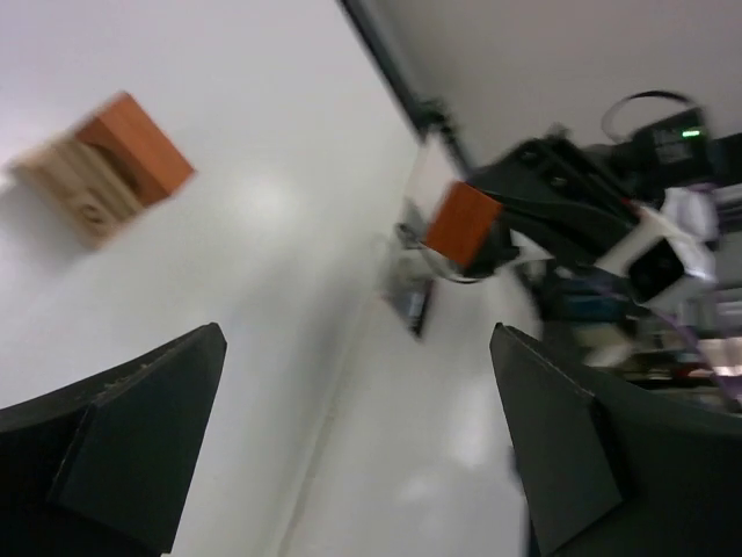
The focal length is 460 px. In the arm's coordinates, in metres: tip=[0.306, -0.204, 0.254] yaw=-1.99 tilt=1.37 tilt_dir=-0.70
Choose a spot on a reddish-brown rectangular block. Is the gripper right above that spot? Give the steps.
Reddish-brown rectangular block: pixel (457, 232)
Going straight down, the gripper lands at: (48, 393)
Offset right in the picture ≈ 0.106 m
Offset up in the picture ≈ 0.082 m
Picture right, in the arm's axes = (cos(yaw), sin(yaw)) = (cos(-1.99), sin(-1.99)) = (-0.407, -0.913)
Picture up, in the arm's axes = (-sin(yaw), cos(yaw)) = (0.913, -0.407)
Move = offset right × picture right + offset up × picture up = 0.106 × (-0.407, -0.913) + 0.082 × (0.913, -0.407) = (0.032, -0.130) m
Target = tip + move = (0.306, -0.204) + (0.032, -0.130) = (0.338, -0.334) m
Distance to move = √(0.032² + (-0.130)²) = 0.134 m
Lined up (within 0.02 m)? 0.134 ≥ 0.02, so no
